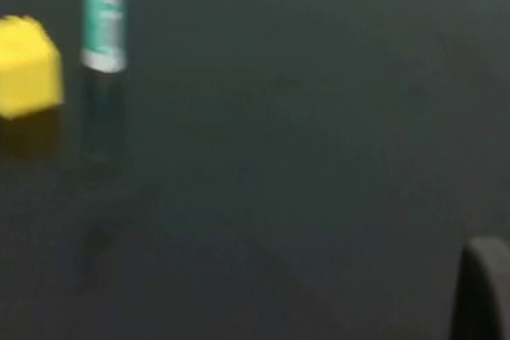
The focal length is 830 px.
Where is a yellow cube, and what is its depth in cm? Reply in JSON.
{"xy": [17, 67], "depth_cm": 37.2}
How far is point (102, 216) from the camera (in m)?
0.348
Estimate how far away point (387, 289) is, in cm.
33.6
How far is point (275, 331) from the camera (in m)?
0.317
